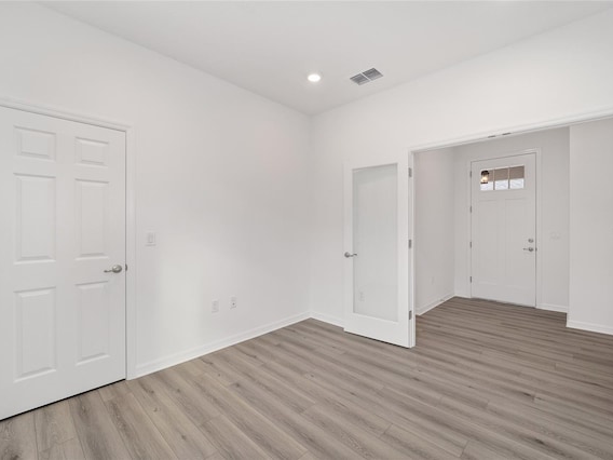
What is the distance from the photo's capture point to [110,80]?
2.52m

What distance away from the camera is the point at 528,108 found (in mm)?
2541

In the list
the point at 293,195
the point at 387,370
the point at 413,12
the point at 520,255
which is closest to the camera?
the point at 413,12

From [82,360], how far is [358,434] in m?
2.19

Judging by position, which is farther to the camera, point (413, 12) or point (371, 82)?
point (371, 82)

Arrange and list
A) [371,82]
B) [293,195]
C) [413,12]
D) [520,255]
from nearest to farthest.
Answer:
[413,12]
[371,82]
[293,195]
[520,255]

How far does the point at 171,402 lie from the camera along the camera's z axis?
7.50ft

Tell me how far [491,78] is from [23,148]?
384 centimetres

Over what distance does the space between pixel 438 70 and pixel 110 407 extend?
416 cm

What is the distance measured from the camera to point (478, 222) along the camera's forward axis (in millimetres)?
5363

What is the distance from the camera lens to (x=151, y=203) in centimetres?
275

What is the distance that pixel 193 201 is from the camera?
3047 millimetres

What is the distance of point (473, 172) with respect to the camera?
5.41 m

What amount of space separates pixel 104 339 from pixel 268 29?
2.89m

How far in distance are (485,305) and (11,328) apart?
5805mm

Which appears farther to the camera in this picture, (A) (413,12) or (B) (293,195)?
(B) (293,195)

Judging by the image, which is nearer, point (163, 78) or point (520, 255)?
point (163, 78)

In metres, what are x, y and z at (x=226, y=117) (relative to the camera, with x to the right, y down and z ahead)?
(-0.89, -1.25, 3.32)

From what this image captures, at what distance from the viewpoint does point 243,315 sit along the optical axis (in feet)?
11.5

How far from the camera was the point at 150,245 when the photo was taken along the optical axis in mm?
2746

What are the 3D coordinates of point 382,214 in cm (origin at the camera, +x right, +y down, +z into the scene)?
(93, -19, 365)

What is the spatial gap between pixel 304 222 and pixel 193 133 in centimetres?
188

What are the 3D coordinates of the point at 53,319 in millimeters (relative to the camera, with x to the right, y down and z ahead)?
(-1904, 669, 2250)
